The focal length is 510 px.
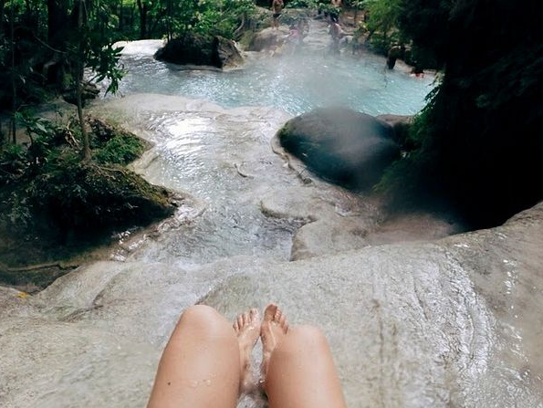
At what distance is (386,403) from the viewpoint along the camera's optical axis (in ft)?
6.57

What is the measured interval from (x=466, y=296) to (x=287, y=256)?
2.78 meters

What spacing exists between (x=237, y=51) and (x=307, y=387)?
50.4 ft

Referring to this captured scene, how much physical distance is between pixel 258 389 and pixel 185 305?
1195mm

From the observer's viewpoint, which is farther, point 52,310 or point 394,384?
point 52,310

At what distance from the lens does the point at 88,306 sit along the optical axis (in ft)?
11.0

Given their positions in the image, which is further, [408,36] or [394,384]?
[408,36]

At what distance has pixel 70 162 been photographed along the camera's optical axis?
576 centimetres

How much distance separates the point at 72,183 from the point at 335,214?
9.70 ft

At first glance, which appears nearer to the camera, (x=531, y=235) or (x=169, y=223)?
(x=531, y=235)

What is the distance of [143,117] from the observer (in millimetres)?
9683

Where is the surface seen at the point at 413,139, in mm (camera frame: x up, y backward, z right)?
(876, -6729, 1930)

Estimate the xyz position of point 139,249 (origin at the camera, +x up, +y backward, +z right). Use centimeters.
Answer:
(-47, -542, -137)

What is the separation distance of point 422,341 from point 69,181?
14.6 ft

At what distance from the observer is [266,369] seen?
2.02 metres

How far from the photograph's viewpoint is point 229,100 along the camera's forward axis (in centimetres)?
1189

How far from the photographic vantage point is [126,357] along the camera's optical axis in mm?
2323

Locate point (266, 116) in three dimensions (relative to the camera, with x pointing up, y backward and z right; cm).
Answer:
(174, -1005, -7)

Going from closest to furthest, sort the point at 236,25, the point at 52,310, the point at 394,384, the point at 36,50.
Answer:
the point at 394,384 < the point at 52,310 < the point at 36,50 < the point at 236,25

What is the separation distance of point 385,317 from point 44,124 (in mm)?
4862

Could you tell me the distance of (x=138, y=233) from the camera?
573cm

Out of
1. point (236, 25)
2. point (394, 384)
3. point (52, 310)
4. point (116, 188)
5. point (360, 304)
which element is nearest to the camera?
point (394, 384)

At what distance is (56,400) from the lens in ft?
6.51
